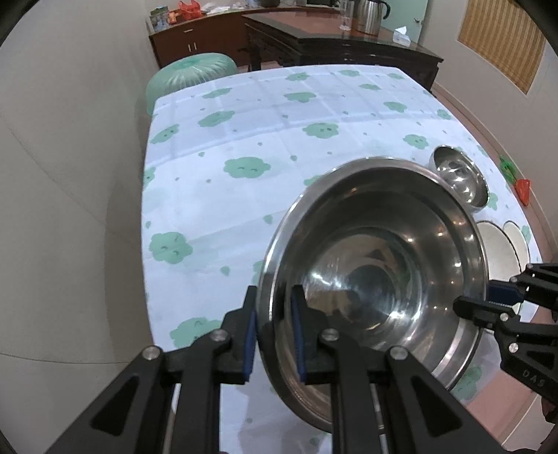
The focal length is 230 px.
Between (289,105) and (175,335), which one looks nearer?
(175,335)

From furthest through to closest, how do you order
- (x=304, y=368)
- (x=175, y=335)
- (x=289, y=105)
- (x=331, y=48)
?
1. (x=331, y=48)
2. (x=289, y=105)
3. (x=175, y=335)
4. (x=304, y=368)

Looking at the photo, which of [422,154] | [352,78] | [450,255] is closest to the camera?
[450,255]

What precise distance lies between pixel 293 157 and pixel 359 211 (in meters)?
0.22

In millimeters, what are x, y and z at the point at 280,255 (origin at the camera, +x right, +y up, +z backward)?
(1, -13, -106)

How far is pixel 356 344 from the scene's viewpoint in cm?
7.1

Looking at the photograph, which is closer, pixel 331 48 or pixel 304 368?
pixel 304 368

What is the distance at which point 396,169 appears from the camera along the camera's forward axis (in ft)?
0.42

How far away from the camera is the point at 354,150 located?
354 mm

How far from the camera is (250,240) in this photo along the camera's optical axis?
280 mm

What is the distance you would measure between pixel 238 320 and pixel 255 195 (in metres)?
0.24

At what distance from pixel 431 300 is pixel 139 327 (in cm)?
71.5

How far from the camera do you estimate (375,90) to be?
465mm

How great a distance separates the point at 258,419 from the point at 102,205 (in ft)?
2.30

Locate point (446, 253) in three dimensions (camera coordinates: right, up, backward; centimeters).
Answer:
(14.0, -2.0, -14.7)

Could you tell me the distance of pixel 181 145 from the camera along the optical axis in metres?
0.37

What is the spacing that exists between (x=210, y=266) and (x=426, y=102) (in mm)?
676

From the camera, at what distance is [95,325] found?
13.64 inches

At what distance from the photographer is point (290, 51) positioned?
2.474 feet

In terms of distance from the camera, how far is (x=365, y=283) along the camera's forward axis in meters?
0.16

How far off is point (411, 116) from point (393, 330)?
1.625 feet

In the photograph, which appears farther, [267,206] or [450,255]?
[267,206]

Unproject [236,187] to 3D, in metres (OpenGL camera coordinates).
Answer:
(-0.062, 0.057, -0.319)
